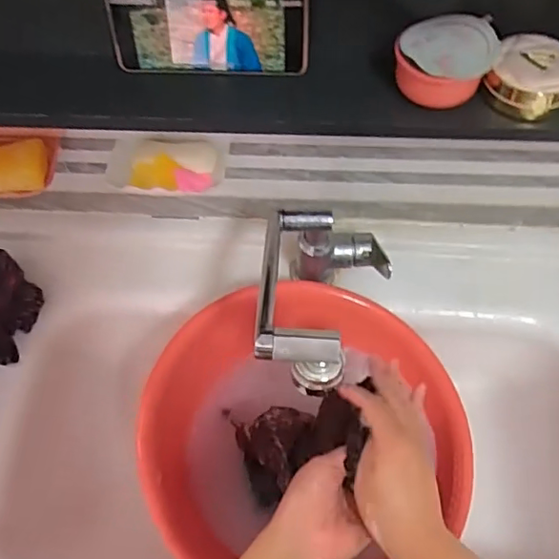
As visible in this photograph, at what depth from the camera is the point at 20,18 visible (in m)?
0.772

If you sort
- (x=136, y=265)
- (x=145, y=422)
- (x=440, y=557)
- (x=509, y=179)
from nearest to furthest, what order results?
(x=440, y=557) < (x=145, y=422) < (x=509, y=179) < (x=136, y=265)

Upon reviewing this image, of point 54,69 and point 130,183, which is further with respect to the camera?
point 54,69

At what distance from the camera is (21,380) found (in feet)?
2.319

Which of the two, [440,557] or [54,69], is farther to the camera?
[54,69]

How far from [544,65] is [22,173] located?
53.3 cm

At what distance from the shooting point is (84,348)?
0.732 meters

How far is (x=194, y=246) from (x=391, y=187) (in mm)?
275

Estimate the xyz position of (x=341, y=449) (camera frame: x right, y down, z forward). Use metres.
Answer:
(0.053, 0.145, 0.479)

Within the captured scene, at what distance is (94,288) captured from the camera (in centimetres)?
74.8

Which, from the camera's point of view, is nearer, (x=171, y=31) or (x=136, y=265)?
(x=171, y=31)

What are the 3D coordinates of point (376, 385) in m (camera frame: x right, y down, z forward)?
(0.087, 0.095, 0.502)

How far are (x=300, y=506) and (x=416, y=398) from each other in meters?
0.143

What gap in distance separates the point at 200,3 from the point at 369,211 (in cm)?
34.9

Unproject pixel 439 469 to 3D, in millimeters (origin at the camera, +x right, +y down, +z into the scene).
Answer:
(184, 219, 647)

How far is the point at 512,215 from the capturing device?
715 mm

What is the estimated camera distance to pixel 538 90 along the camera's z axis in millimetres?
457

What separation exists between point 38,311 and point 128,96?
1.306ft

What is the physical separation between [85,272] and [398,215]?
42.1cm

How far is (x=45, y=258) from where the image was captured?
76.0 cm

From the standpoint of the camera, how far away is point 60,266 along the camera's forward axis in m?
0.753

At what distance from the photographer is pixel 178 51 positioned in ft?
1.640

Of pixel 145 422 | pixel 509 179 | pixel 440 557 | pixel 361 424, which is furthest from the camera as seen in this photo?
pixel 509 179
